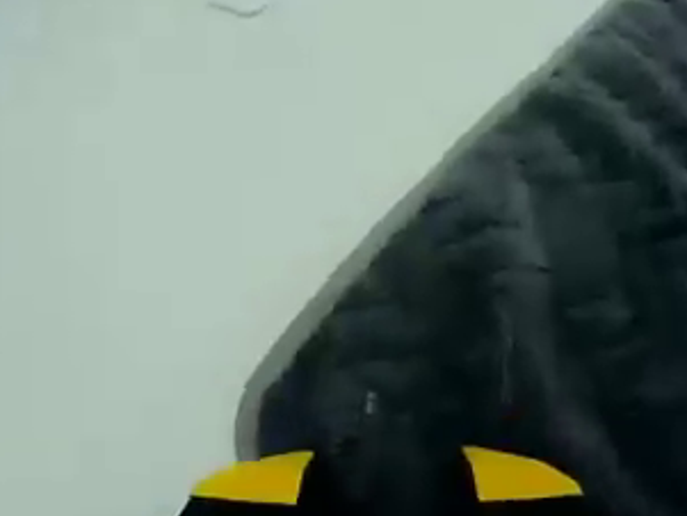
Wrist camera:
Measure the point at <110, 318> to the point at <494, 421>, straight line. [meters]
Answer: 0.137
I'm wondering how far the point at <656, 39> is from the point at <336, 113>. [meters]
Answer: 0.175
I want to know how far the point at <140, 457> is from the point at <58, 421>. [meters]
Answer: 0.040
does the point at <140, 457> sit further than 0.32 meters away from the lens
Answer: No
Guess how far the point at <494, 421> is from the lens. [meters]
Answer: 0.126
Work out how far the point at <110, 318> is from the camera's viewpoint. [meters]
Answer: 0.165
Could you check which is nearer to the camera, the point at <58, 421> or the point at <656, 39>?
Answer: point at <58, 421>
